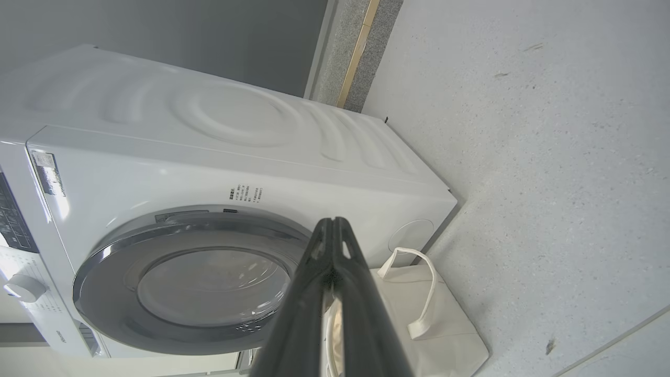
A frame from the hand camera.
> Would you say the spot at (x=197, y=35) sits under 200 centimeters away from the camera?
yes
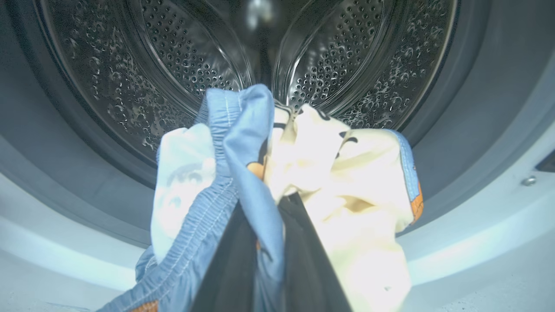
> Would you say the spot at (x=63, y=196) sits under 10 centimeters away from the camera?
no
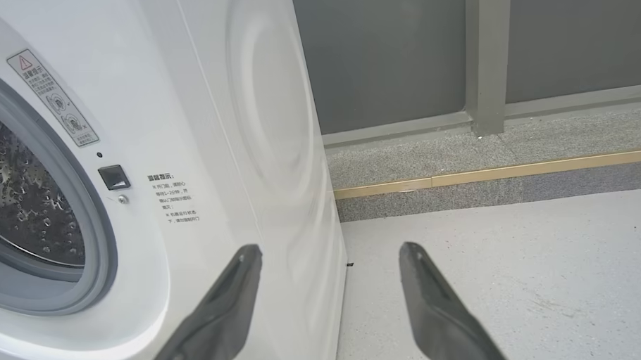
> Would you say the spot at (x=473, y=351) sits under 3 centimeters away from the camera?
no
